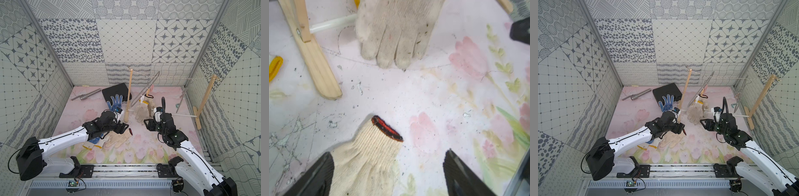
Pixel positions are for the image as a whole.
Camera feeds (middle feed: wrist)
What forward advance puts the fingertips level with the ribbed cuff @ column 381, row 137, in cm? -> 10 centimetres
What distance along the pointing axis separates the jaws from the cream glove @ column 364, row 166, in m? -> 0.07 metres
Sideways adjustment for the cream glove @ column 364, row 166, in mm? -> left 35 millimetres
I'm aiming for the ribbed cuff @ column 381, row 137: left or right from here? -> left
